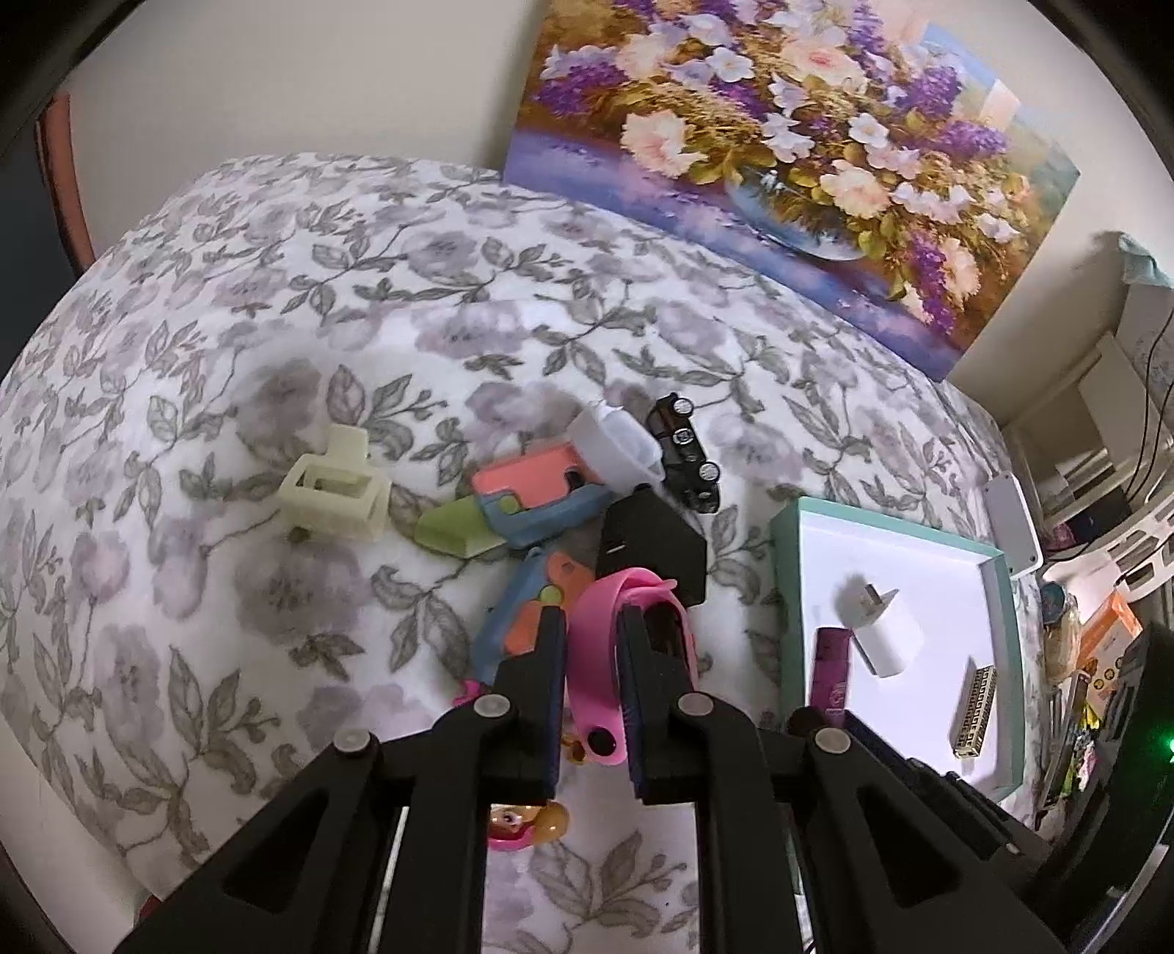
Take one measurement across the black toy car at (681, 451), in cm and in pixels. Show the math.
True size ≈ 7.2 cm
Edge pixels: (660, 399), (707, 513)
Apparent size = √((707 - 660)² + (513 - 399)²) = 123 px
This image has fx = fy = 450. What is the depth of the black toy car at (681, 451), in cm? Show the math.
Distance from the camera = focal length · true size / apparent size = 450 · 7.2 / 123 = 26.3 cm
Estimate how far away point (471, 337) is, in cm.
28.4
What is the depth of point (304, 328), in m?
0.253
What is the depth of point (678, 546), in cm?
21.1
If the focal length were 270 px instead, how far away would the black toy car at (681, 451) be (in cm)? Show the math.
Distance from the camera = focal length · true size / apparent size = 270 · 7.2 / 123 = 15.8 cm
